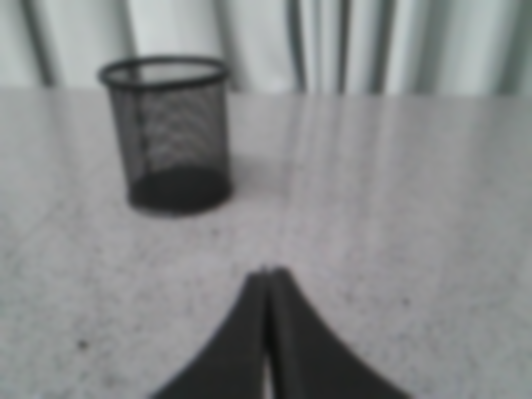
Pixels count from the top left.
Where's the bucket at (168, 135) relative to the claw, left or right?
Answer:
left
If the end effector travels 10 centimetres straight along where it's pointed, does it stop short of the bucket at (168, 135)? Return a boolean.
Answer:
true
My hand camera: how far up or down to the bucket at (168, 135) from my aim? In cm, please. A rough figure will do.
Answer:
up by 1 centimetre
